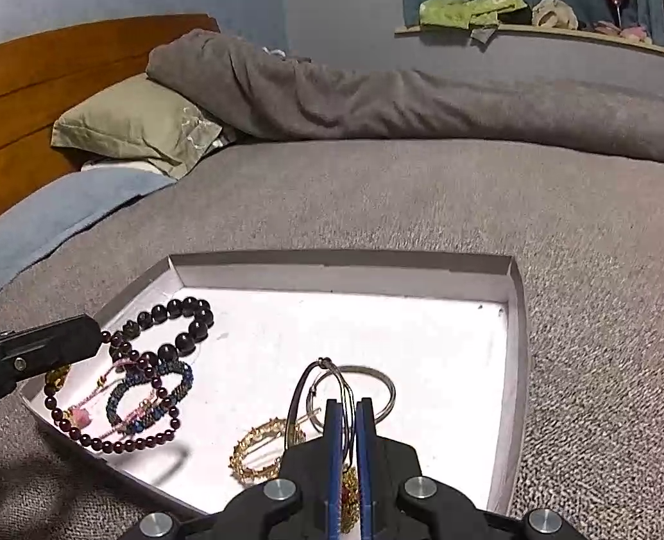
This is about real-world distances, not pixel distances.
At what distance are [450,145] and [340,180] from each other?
24.5 cm

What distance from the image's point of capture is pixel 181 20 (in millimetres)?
1302

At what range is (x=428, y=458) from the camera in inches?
6.22

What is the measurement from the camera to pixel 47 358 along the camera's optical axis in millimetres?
127

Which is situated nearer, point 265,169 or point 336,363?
point 336,363

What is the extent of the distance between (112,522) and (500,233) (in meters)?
0.38

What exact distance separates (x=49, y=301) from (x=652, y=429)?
570 mm

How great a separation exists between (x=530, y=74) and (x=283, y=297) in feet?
6.89

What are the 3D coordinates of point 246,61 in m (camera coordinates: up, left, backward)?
(0.534, 0.218, -0.888)

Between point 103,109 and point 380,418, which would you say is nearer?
point 380,418

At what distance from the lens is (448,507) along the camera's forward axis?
6.6 cm

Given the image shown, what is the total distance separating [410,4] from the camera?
5.850ft

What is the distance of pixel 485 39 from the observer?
5.592ft

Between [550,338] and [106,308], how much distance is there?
327 mm

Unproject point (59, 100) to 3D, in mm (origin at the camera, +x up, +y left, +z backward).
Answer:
(528, 800, -887)

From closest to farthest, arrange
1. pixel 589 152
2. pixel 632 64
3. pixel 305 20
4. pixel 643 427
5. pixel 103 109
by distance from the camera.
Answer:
pixel 643 427 → pixel 589 152 → pixel 103 109 → pixel 632 64 → pixel 305 20

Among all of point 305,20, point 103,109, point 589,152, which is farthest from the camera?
point 305,20

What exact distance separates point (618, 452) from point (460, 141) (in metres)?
0.66

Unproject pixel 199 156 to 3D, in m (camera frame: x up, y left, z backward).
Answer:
(0.277, 0.318, -0.890)

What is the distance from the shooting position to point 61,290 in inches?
16.32

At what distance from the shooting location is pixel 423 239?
362mm

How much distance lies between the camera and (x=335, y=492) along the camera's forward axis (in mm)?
77

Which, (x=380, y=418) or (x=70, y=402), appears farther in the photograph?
(x=70, y=402)
